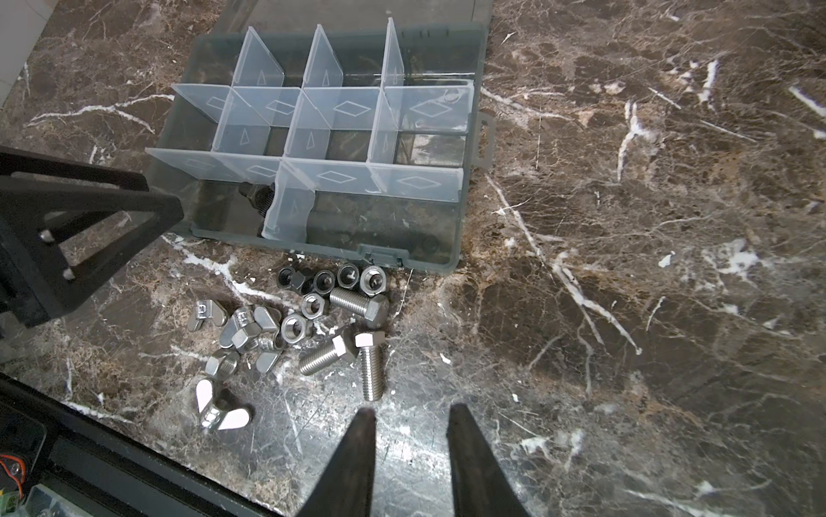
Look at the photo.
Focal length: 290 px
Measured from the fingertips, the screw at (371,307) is 140 mm away.
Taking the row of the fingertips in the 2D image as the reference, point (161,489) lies below it.
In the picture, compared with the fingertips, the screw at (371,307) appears higher.
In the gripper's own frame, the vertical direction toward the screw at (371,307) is down.
